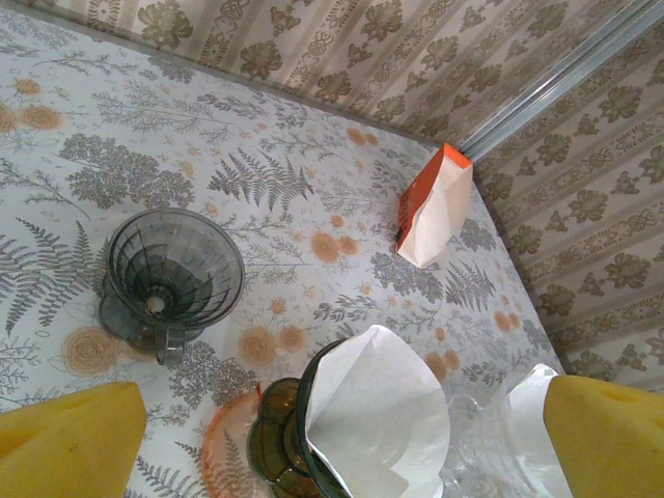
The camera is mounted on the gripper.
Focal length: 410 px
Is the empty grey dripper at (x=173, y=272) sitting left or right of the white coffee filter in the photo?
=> left
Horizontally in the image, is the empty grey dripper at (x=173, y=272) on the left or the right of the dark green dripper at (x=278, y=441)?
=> left
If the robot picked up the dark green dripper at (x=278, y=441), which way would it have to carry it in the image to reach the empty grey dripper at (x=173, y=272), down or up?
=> up
